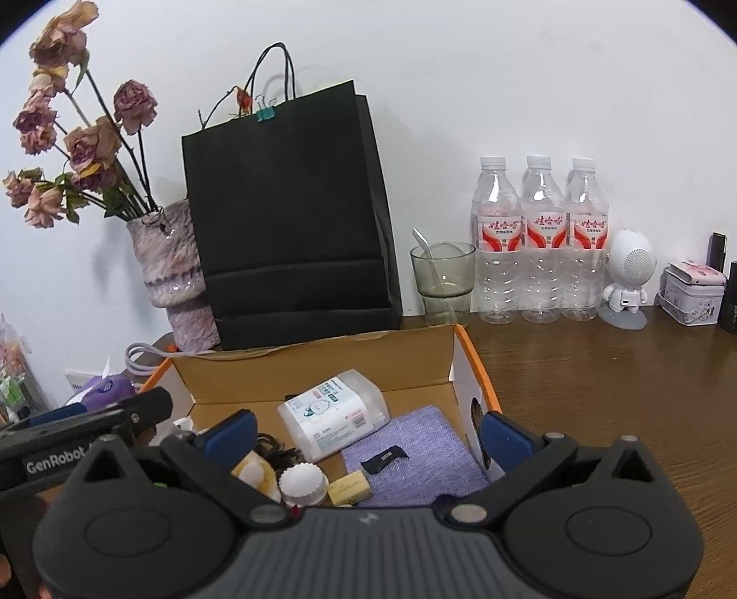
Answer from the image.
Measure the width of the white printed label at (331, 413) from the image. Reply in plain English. A grasp on the white printed label at (331, 413) requires a jaw opening of about 5.4 centimeters.
